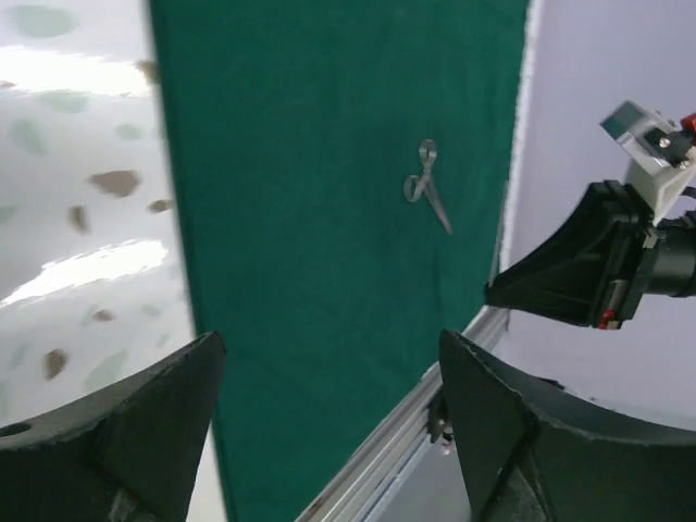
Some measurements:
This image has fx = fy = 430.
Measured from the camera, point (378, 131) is 342mm away.
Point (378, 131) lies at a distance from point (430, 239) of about 162mm.
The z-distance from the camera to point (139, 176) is 189mm.
